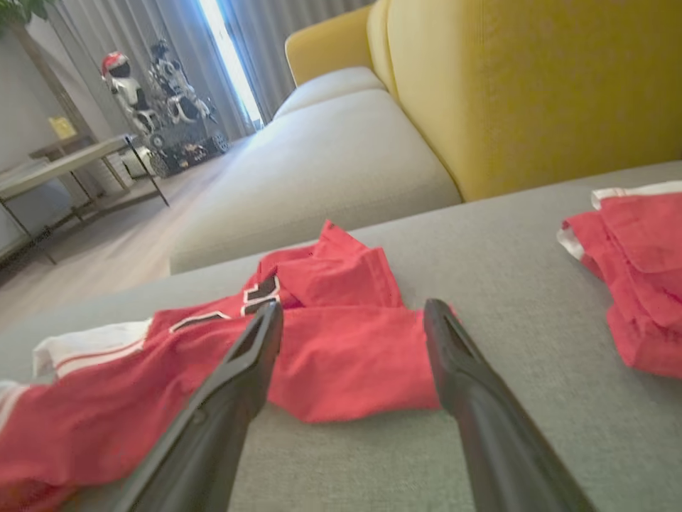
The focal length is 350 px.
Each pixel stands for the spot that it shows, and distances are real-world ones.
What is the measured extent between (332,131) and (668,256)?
0.875 m

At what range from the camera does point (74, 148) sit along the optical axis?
2573 millimetres

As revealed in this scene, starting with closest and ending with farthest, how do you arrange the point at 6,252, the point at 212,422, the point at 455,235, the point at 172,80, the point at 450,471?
the point at 212,422, the point at 450,471, the point at 455,235, the point at 6,252, the point at 172,80

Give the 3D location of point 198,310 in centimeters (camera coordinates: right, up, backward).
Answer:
(-11.1, -4.3, -27.3)

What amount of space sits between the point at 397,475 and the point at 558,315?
145 millimetres

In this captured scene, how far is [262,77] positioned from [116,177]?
156.8 centimetres

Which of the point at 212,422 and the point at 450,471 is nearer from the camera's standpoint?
the point at 212,422

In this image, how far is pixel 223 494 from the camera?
63 mm

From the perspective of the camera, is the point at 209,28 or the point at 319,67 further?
the point at 209,28

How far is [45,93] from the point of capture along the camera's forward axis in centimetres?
295.5

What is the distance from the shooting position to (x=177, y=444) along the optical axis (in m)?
0.062

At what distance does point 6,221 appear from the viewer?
2.073 meters

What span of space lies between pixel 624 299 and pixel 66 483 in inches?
13.09

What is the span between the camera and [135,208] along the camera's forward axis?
2.508m

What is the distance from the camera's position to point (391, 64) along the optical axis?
4.714ft

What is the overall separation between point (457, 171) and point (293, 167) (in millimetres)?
345

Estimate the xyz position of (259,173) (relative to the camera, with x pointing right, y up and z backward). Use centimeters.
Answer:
(-18.4, 18.5, -81.7)

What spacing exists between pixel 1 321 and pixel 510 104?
211.8 cm

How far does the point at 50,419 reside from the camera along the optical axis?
19.8 cm

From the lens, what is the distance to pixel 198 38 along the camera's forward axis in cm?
322.0

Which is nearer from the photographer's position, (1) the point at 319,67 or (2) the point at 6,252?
(2) the point at 6,252

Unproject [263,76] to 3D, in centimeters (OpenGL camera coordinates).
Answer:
(-72.0, 166.1, -338.8)

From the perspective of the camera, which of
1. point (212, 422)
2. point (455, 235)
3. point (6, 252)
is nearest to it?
point (212, 422)
